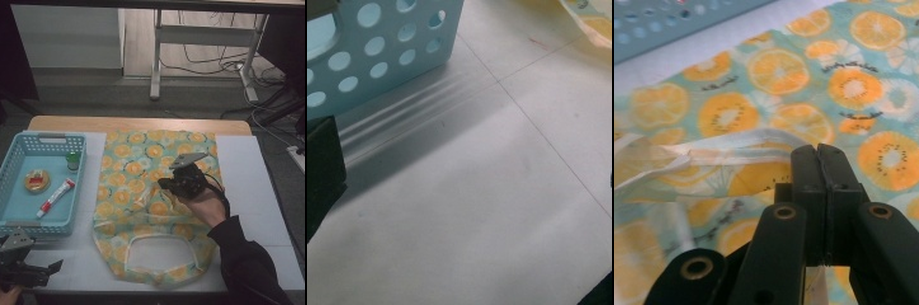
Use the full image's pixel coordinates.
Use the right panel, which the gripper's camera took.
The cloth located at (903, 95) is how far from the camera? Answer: Its depth is about 215 mm.
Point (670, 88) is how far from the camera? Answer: Its depth is about 232 mm.
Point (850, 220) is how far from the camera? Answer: Its depth is about 80 mm.
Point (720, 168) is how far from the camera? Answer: Its depth is about 178 mm.
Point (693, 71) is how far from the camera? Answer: Its depth is about 239 mm.
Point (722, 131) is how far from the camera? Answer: Its depth is about 209 mm.
